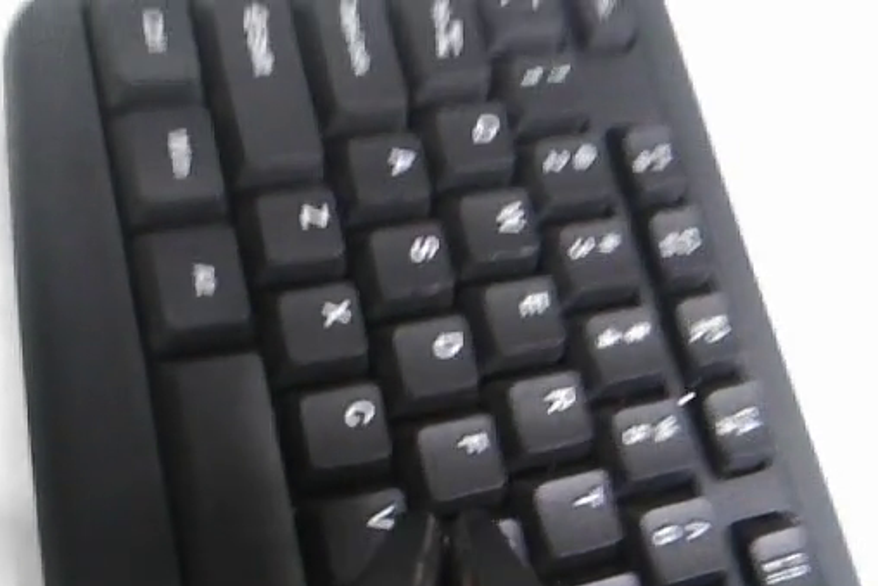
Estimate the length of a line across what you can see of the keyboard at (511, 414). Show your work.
True span ≈ 14.6 cm
Edge pixels: (30, 414), (799, 414)
Apparent span = 799 - 30 = 769 px
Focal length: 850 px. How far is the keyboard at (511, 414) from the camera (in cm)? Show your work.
Depth = focal length · true span / apparent span = 850 · 14.6 / 769 = 16.1 cm
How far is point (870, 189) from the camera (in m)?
0.23
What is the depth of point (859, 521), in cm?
19.9
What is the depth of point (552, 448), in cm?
15.6
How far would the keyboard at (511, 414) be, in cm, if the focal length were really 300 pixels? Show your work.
Depth = focal length · true span / apparent span = 300 · 14.6 / 769 = 5.7 cm
